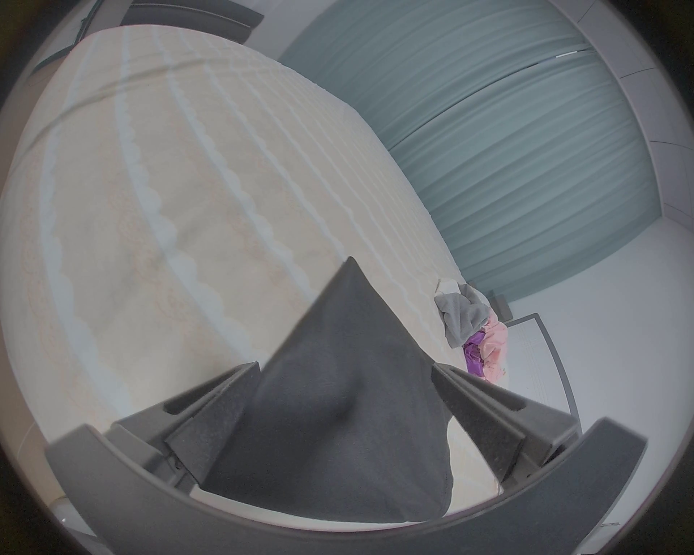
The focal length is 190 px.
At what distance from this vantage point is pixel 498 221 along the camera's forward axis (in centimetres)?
117.6

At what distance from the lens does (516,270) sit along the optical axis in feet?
4.122

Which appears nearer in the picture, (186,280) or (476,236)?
(186,280)

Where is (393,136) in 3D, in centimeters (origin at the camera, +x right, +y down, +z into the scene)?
(36.4, -111.1, 123.2)

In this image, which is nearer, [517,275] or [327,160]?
[327,160]

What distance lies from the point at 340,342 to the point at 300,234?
0.372ft

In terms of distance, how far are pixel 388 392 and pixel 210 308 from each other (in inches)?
6.95

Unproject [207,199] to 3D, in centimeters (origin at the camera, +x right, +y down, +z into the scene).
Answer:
(-11.3, -6.3, 12.3)

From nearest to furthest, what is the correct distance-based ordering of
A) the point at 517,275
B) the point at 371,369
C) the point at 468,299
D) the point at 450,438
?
the point at 371,369 < the point at 450,438 < the point at 468,299 < the point at 517,275

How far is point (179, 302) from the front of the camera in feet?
0.289

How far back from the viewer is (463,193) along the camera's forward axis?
1.216 m

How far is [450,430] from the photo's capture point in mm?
267

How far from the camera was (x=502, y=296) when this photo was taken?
1411 mm

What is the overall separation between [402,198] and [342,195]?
1.469 feet

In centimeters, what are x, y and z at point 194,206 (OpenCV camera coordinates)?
(-11.6, -5.5, 11.3)

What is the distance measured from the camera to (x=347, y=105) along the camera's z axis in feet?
2.887

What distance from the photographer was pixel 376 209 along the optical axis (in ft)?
1.253

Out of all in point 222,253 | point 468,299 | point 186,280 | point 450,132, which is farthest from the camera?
point 450,132

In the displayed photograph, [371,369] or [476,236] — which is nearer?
[371,369]

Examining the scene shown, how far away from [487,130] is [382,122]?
2.642 ft

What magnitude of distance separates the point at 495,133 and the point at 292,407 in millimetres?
1759

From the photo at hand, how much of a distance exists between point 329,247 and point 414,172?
1.459m

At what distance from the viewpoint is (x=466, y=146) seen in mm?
1044
